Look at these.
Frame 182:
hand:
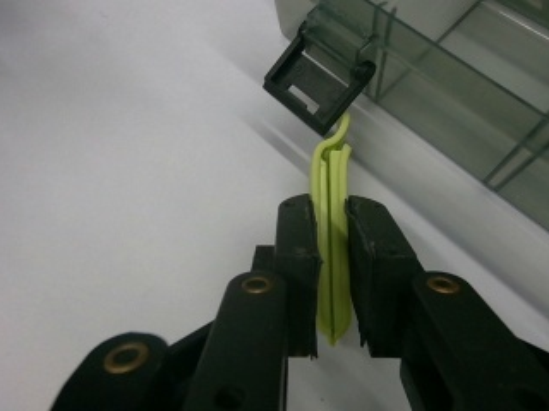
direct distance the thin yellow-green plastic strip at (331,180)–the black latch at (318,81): 1.4 in
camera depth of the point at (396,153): 4.8 in
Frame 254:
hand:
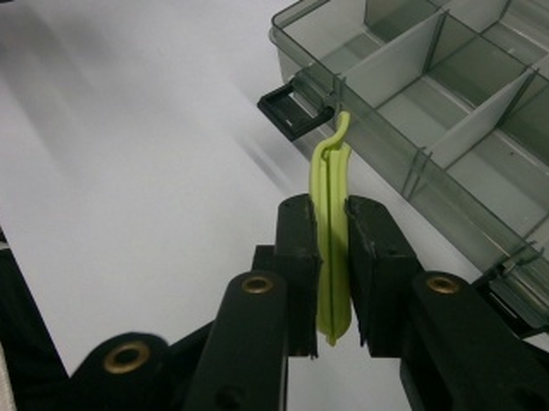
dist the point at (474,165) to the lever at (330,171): 4.7 in
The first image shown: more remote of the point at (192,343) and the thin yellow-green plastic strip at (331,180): the thin yellow-green plastic strip at (331,180)
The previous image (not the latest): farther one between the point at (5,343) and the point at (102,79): the point at (102,79)
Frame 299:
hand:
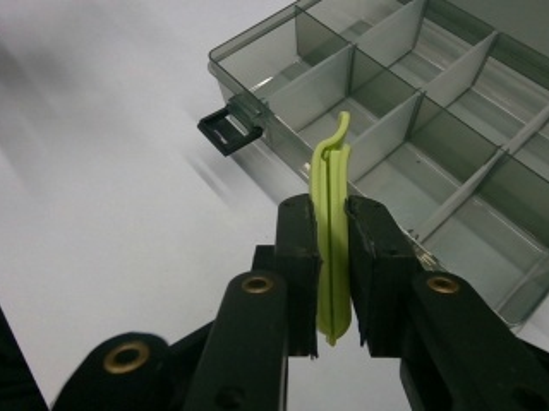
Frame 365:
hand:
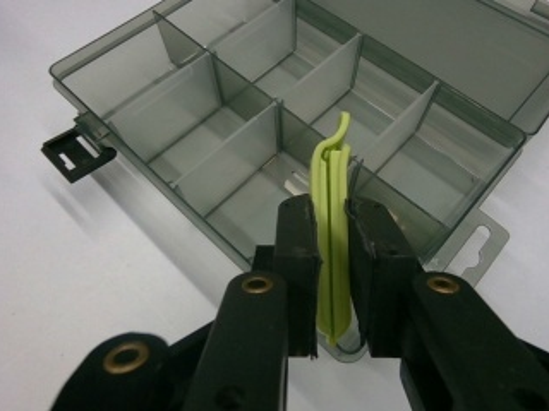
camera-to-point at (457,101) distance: 6.9 in
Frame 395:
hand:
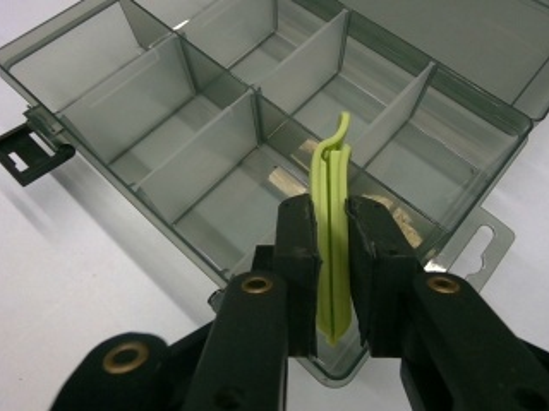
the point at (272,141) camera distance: 7.1 in
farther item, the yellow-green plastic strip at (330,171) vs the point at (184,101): the point at (184,101)
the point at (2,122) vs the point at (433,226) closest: the point at (433,226)
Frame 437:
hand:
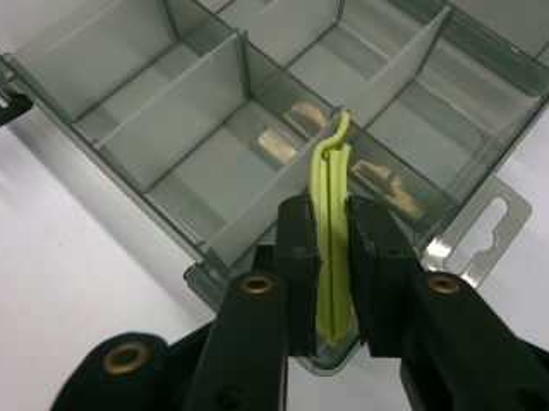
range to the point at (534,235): 5.8 in
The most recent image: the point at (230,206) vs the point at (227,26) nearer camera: the point at (227,26)
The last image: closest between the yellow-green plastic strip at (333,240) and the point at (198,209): the yellow-green plastic strip at (333,240)
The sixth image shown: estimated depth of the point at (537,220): 5.9 in
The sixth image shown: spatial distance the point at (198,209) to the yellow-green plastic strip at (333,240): 3.1 in
